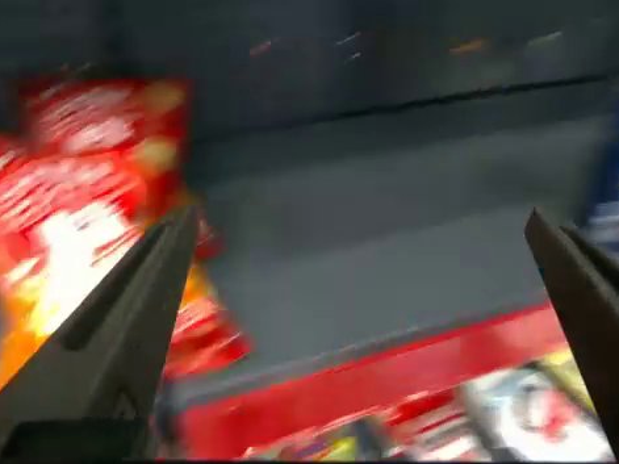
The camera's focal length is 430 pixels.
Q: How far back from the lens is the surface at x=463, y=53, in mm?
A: 535 mm
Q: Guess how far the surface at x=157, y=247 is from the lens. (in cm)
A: 10 cm
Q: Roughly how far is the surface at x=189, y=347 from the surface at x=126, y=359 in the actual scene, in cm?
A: 16 cm
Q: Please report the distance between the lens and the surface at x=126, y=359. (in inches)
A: 3 in
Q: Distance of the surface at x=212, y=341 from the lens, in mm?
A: 234 mm
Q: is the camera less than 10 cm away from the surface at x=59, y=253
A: no
